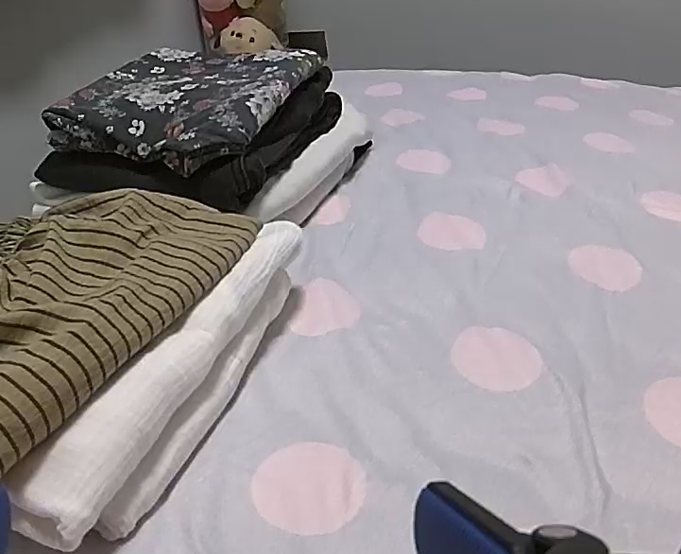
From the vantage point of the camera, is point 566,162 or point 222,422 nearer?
point 222,422

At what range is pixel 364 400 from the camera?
0.476m

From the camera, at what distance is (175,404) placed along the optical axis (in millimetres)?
415

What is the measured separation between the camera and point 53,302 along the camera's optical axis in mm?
401

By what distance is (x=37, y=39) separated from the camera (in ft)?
5.255

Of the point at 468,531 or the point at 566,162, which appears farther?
the point at 566,162

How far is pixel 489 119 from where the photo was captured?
992 mm

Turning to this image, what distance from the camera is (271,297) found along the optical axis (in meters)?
0.535

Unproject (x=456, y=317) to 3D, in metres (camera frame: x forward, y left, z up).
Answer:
(0.553, -0.092, -0.031)

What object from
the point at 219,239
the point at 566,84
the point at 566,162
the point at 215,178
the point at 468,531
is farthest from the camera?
the point at 566,84

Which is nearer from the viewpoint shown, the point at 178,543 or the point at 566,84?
the point at 178,543

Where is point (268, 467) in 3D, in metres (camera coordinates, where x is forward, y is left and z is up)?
(0.428, 0.043, -0.118)

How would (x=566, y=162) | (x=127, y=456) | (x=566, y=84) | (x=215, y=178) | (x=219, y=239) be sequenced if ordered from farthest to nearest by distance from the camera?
1. (x=566, y=84)
2. (x=566, y=162)
3. (x=215, y=178)
4. (x=219, y=239)
5. (x=127, y=456)

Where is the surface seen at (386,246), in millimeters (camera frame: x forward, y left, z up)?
(662, -44, 29)

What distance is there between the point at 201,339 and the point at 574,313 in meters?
0.296

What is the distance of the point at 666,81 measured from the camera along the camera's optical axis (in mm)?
1763

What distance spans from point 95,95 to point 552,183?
50.4 cm

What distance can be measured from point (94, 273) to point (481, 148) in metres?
0.555

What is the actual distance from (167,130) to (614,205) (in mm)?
460

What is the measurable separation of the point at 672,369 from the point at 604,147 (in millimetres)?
461

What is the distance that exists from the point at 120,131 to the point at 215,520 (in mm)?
397

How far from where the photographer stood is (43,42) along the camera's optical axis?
1.625m

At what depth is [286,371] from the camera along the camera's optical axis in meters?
0.510
